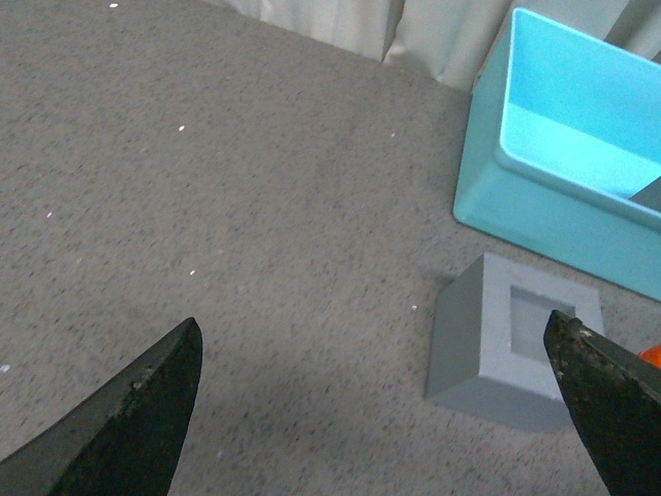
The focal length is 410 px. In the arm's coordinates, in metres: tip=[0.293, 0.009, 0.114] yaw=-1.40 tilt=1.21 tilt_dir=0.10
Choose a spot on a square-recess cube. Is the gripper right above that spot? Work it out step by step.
Square-recess cube: pixel (490, 367)
Going straight down, the gripper lands at: (272, 486)
Offset right in the image ≈ 0.117 m
Offset up in the image ≈ 0.055 m
Image right, in the arm's axes = (cos(yaw), sin(yaw)) = (cos(-1.40), sin(-1.40)) = (0.170, -0.985)
Image up, in the arm's axes = (-sin(yaw), cos(yaw)) = (0.985, 0.170)
Move = offset right × image right + offset up × image up = 0.117 × (0.170, -0.985) + 0.055 × (0.985, 0.170) = (0.074, -0.106) m
Target = tip + move = (0.293, 0.009) + (0.074, -0.106) = (0.367, -0.097) m
Distance to move = √(0.074² + (-0.106)²) = 0.129 m
Lined up (within 0.02 m)? 0.129 ≥ 0.02, so no
